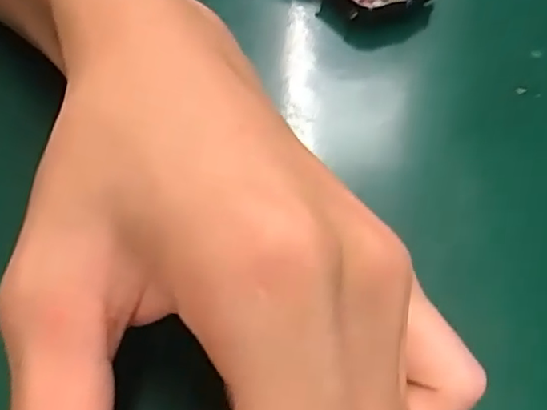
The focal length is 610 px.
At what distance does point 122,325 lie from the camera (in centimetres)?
12.9

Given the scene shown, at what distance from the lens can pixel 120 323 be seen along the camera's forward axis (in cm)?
12.8

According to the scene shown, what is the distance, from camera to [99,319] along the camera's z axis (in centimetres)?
12.5

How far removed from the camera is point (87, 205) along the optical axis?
12.8cm

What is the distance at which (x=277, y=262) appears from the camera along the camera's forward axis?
0.101 m

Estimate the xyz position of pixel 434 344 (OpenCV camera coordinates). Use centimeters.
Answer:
(3.9, 3.4, 14.9)

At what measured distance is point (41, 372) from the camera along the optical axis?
118 millimetres

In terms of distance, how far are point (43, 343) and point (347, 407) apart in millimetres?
61

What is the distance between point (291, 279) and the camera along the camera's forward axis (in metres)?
0.100

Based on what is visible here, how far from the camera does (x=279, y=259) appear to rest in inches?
3.97

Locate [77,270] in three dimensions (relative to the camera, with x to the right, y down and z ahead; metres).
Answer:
(-0.040, 0.013, 0.126)

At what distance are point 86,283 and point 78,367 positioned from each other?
0.017 metres

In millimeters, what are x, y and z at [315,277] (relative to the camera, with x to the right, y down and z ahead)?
(7, 12, 102)

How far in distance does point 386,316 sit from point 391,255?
1.2 cm

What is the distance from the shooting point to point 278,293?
0.099 metres
